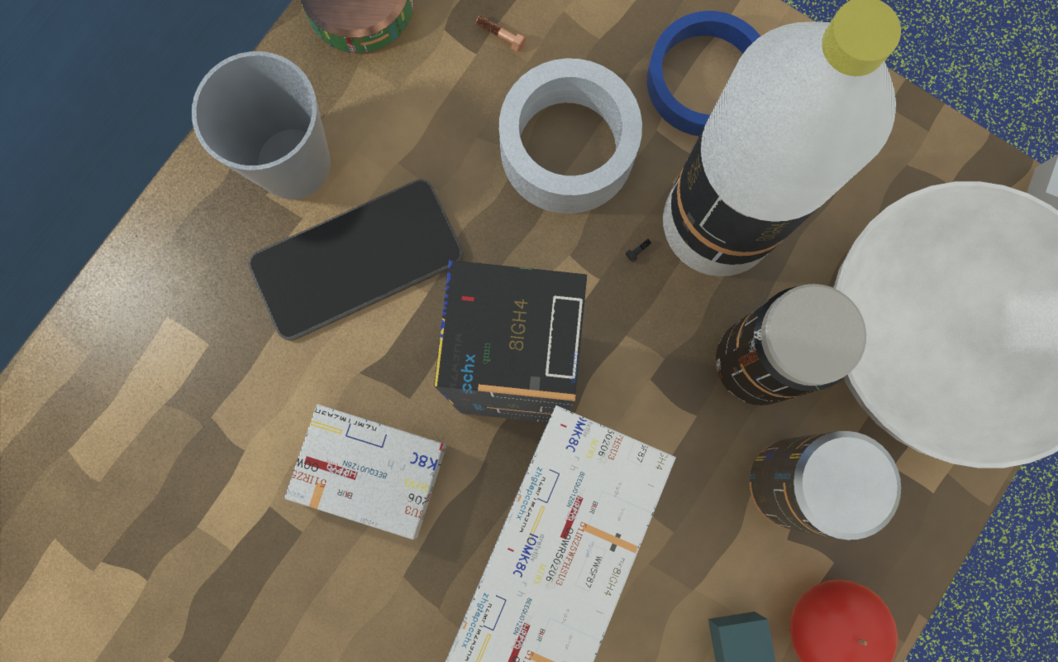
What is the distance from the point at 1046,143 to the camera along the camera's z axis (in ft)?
5.51

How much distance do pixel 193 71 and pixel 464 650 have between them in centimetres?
76.8

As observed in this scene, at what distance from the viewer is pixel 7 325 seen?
94.5 centimetres

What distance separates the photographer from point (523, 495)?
0.41 metres

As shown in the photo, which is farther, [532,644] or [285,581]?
[285,581]

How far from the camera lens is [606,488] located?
0.41 metres

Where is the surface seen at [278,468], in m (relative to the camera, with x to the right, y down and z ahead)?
(-0.185, 0.102, 0.686)

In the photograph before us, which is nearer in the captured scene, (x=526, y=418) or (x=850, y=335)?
(x=850, y=335)

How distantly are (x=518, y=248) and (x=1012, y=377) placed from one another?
0.38 metres

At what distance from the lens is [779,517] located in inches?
25.02

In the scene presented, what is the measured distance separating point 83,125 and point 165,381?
31.7 cm

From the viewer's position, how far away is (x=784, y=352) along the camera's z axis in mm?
557

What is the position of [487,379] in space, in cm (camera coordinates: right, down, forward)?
(-2.2, 2.5, 48.3)

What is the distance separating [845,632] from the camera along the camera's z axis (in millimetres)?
609

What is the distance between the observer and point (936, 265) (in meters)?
0.70

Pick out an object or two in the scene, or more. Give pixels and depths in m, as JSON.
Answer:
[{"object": "bottle", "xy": [784, 136], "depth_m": 0.465}, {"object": "box", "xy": [510, 340], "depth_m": 0.486}]

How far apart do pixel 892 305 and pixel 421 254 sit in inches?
14.13

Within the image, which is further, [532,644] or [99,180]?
[99,180]
